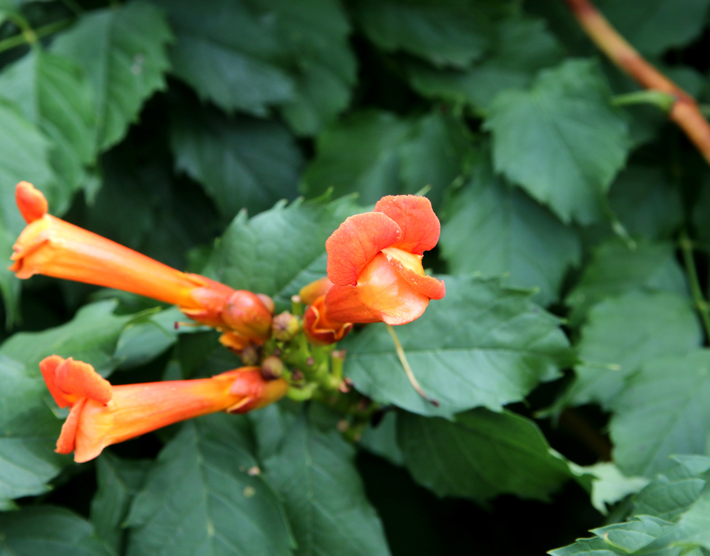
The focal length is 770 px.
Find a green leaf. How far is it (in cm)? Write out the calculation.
Position in the image: (461, 351)
Opposite edges: (346, 372), (562, 333)
Size in the image = √((562 − 346)² + (372 − 333)²) = 219 px
Actual size ≈ 6.1 cm
Depth = focal length × actual size / size in the image = 770 × 6.1 / 219 = 21.4 cm
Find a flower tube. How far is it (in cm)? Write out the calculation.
Position in the image: (129, 271)
Opposite edges: (25, 230), (270, 326)
Size in the image = √((270 − 25)² + (326 − 230)²) = 263 px
Actual size ≈ 6.7 cm
Depth = focal length × actual size / size in the image = 770 × 6.7 / 263 = 19.6 cm
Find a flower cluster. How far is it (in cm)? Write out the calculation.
Position in the image: (241, 317)
Opposite edges: (42, 363), (439, 282)
Size in the image = √((439 − 42)² + (363 − 282)²) = 405 px
Actual size ≈ 9.9 cm
Depth = focal length × actual size / size in the image = 770 × 9.9 / 405 = 18.8 cm
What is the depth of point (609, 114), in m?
0.28
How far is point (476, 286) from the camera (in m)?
0.22
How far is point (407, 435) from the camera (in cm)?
23.8
